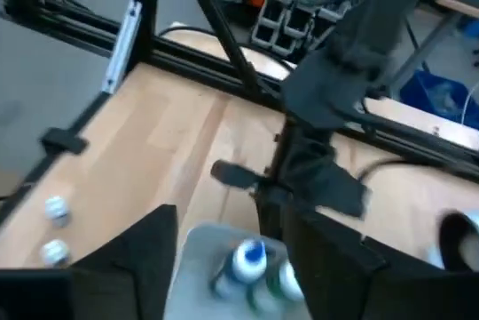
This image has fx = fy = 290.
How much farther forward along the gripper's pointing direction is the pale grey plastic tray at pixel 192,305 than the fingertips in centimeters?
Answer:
13.9
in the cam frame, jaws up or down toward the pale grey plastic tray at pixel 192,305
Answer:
down
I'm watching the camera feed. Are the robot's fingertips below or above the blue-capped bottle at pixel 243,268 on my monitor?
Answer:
above
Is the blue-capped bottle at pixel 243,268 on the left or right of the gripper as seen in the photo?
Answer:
right
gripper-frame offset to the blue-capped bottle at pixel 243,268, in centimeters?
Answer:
2.4 to the right; 12.0 down; 10.7 forward
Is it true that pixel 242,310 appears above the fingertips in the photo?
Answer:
no
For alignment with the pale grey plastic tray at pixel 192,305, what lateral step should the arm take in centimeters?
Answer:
2.2 to the left
